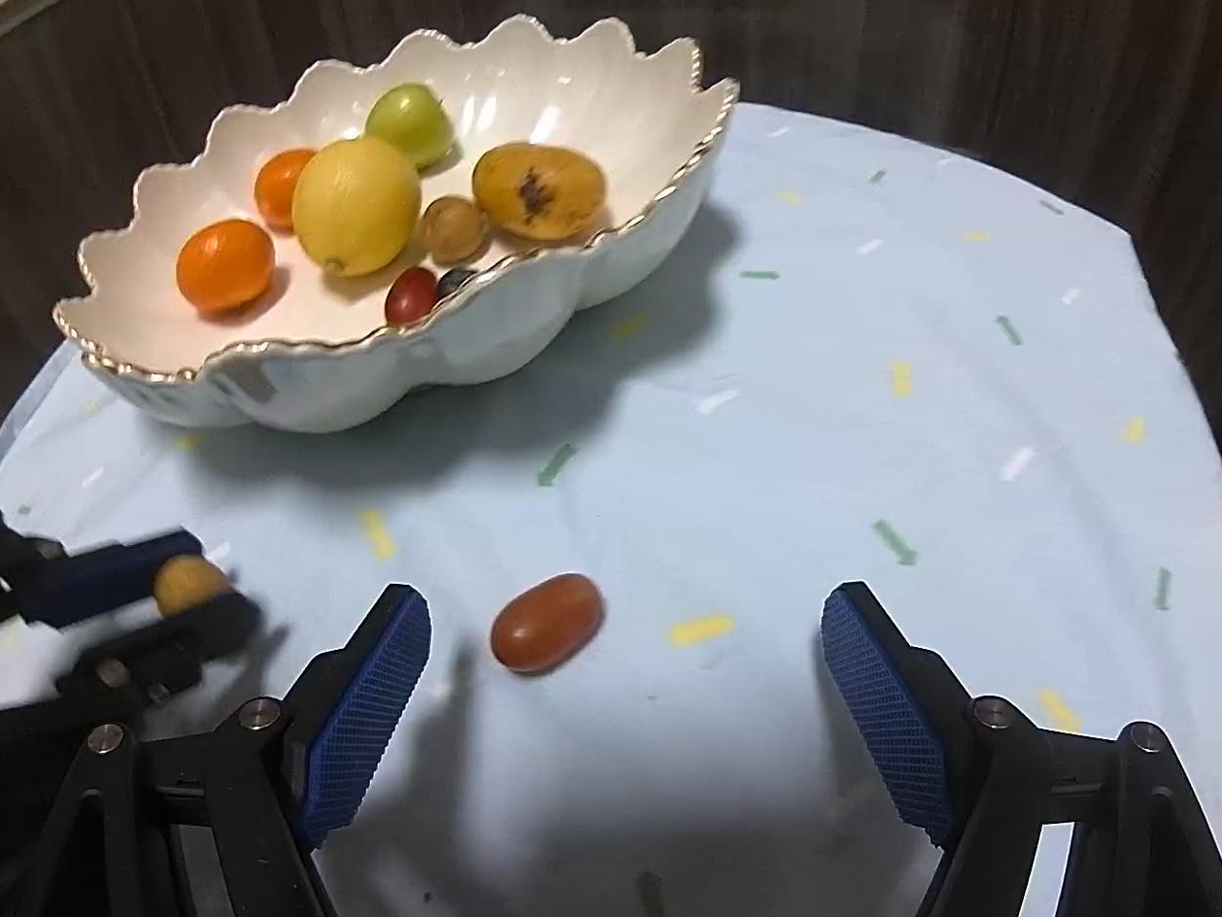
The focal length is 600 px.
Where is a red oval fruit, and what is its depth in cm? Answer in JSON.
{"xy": [548, 619], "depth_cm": 13.0}
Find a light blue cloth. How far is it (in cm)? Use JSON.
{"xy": [883, 330], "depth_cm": 19.8}
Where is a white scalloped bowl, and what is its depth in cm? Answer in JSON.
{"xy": [311, 360], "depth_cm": 11.8}
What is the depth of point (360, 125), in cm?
28.7
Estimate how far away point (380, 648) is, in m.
0.091
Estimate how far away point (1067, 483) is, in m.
0.149
